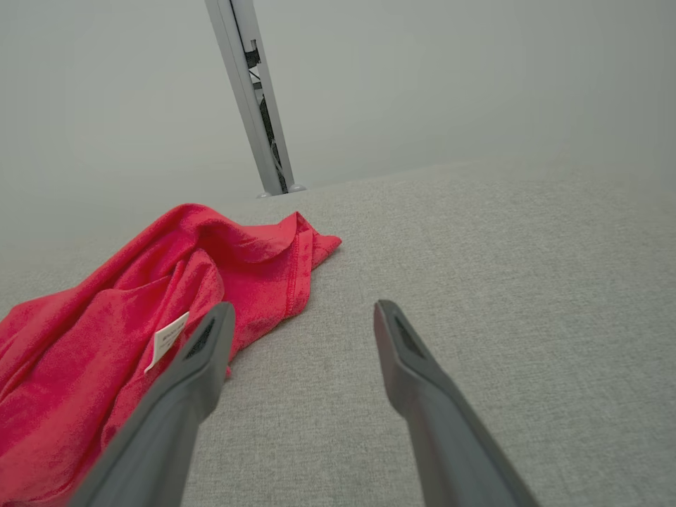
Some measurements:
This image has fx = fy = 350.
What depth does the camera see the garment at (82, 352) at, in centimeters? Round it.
18
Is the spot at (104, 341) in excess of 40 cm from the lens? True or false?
false
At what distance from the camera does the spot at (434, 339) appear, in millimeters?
226
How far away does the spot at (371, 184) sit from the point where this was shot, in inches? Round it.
16
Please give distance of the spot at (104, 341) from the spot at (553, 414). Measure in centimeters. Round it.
24
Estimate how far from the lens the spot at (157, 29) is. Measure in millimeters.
517
